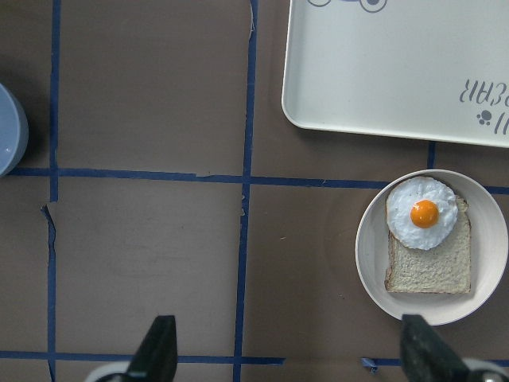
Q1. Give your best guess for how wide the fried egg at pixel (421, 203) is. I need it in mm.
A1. approx. 88 mm

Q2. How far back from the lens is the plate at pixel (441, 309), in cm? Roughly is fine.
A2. approx. 48 cm

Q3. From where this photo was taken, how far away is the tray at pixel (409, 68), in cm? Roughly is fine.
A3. approx. 47 cm

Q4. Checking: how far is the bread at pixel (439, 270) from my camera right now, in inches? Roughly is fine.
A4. approx. 19 in

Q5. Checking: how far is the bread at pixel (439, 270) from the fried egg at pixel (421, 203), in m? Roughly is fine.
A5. approx. 0.09 m

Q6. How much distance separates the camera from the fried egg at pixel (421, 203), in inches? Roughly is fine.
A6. approx. 18 in

